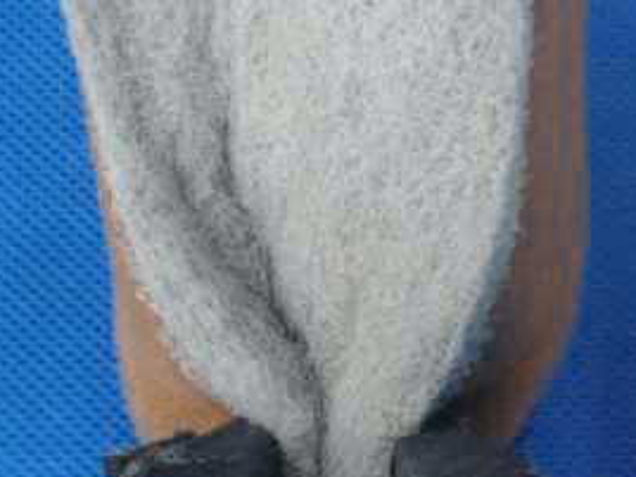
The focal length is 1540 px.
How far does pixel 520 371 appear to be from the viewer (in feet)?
0.53

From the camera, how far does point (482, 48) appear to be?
149 mm

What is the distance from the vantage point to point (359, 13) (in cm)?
15.3

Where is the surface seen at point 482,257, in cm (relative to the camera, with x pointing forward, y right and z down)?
(14.7, 1.6, 0.2)

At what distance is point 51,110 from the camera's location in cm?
19.0

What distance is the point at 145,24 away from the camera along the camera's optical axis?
15.8 centimetres

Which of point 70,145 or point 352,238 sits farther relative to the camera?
point 70,145

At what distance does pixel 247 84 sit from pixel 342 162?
13 millimetres

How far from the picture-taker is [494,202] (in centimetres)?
14.7

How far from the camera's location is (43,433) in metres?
0.18

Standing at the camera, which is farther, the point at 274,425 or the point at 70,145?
the point at 70,145

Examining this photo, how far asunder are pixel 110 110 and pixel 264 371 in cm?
3.0

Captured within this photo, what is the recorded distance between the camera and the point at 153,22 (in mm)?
158

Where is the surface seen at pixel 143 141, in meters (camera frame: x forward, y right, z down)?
(0.156, -0.017, -0.010)

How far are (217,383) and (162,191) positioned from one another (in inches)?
0.78

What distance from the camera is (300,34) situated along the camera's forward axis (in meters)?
0.15

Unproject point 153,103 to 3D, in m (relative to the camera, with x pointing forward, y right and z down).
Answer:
(0.157, -0.017, -0.013)

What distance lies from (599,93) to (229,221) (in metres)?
0.05

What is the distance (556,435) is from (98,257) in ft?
0.19
